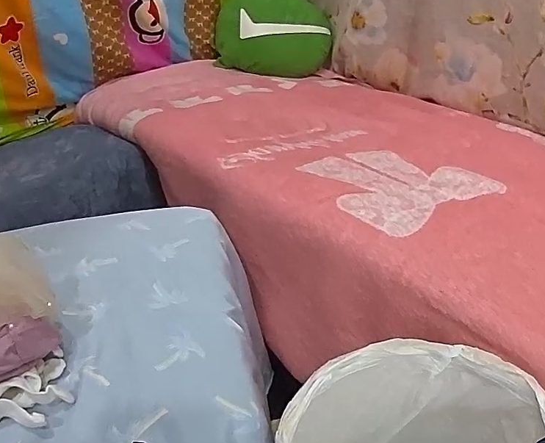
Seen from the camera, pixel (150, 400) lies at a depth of 337 millimetres.
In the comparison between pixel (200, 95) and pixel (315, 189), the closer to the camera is pixel (315, 189).
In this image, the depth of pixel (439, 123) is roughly 903 millimetres.
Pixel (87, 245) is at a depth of 555 millimetres.
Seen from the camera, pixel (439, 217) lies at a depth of 528 millimetres.
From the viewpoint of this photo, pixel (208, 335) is 408 millimetres away.
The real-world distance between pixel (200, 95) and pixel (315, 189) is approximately 584 millimetres.
